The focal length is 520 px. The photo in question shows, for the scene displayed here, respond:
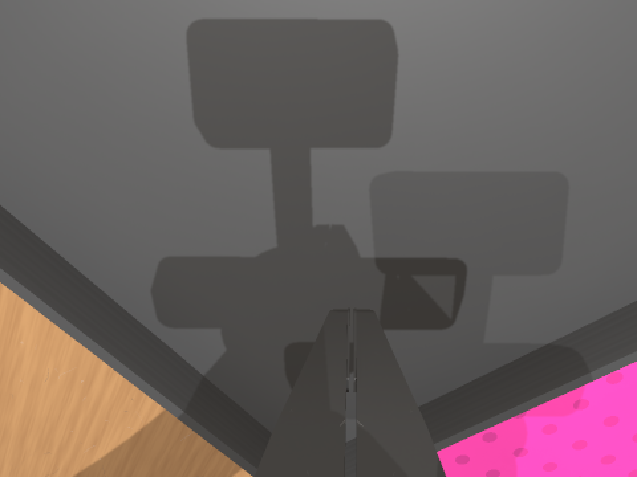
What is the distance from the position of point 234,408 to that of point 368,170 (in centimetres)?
15.6

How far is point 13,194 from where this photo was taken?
0.23 meters

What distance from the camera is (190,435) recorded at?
1.024ft

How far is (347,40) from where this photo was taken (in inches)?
7.59

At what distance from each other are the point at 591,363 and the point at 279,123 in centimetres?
17.9

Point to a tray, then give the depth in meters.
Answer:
(361,186), 0.222 meters

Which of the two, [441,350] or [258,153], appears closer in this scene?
[258,153]

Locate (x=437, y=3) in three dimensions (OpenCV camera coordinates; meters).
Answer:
(0.043, -0.084, 0.184)

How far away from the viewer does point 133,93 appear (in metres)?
0.21

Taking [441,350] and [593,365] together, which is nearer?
[593,365]

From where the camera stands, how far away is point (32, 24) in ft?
0.65

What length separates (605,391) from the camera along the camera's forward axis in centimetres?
28.3

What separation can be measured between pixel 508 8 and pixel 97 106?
0.527 ft

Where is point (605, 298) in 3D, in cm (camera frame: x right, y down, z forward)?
(14.0, 2.9, 24.4)

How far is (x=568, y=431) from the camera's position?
30.0 centimetres

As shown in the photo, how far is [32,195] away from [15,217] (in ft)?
0.05

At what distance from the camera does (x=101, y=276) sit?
9.97 inches
